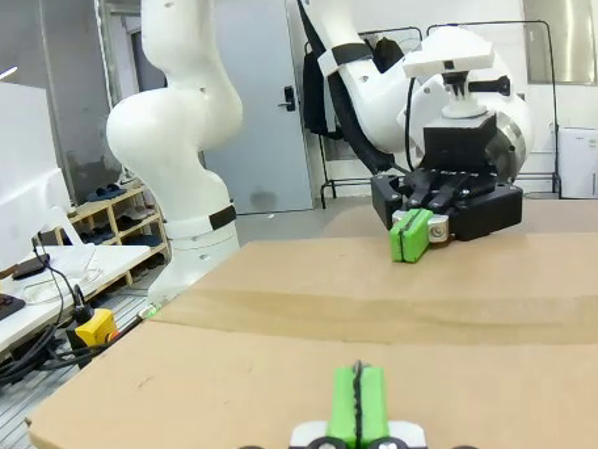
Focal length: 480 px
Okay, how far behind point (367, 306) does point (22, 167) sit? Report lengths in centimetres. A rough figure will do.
The gap is 71 cm.
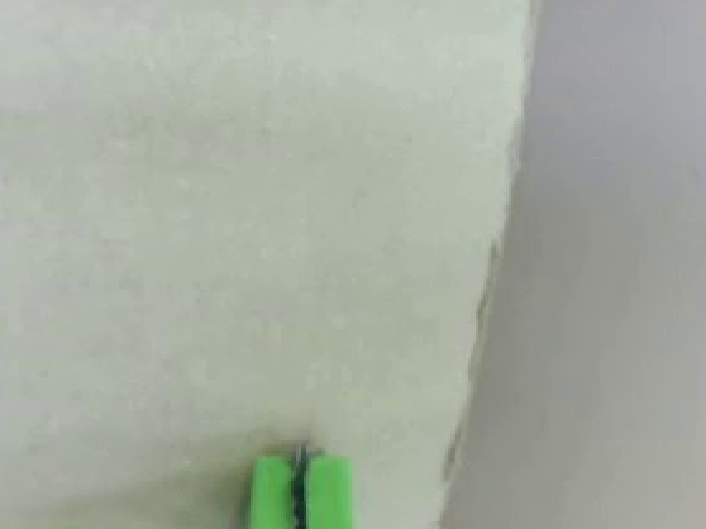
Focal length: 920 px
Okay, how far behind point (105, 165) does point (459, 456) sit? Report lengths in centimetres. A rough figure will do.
The gap is 12 cm.
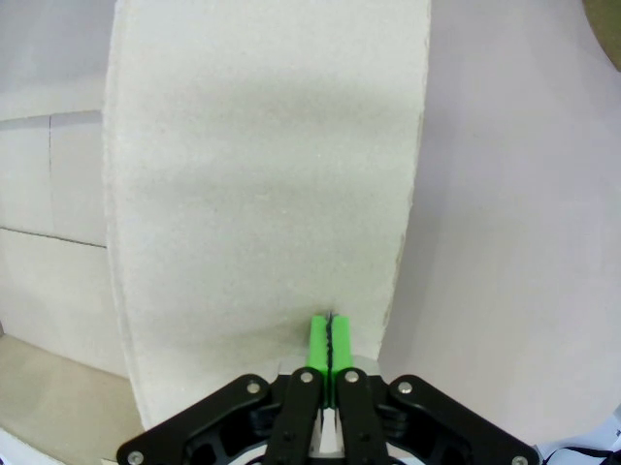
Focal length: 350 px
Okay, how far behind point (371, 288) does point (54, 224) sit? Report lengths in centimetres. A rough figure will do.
The gap is 8 cm.
